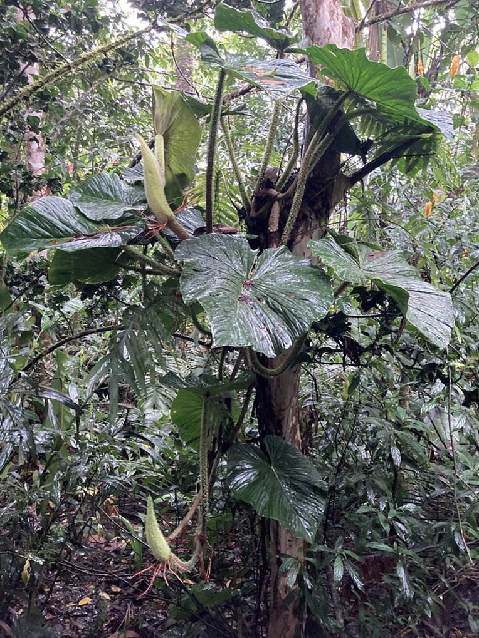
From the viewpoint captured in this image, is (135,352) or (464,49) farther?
(464,49)

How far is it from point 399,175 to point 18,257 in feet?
4.70

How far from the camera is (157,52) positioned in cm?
256

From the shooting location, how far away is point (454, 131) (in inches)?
36.8

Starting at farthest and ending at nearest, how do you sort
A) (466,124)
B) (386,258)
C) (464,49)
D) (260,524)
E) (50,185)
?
(466,124) → (464,49) → (50,185) → (260,524) → (386,258)

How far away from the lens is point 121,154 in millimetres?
2648

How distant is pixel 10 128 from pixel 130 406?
0.99 meters

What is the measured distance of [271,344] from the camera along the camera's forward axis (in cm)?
68

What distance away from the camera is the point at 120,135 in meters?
2.44

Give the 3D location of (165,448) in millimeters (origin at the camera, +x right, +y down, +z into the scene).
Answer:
(-240, 423, 1420)

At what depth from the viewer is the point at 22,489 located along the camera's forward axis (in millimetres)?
1173

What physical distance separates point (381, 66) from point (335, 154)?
31 centimetres

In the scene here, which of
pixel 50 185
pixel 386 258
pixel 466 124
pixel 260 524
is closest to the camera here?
pixel 386 258

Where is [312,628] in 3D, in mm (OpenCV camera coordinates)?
(185, 784, 1103)

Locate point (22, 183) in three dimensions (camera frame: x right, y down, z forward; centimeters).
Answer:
(-67, -42, 135)

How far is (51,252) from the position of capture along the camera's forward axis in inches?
83.0

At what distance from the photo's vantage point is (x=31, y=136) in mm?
2037

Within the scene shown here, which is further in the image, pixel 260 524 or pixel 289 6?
pixel 289 6

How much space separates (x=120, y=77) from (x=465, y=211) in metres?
1.67

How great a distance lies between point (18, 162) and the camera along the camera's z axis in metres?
1.45

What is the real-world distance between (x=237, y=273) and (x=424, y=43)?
2.04 metres

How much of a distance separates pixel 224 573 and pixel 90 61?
174cm
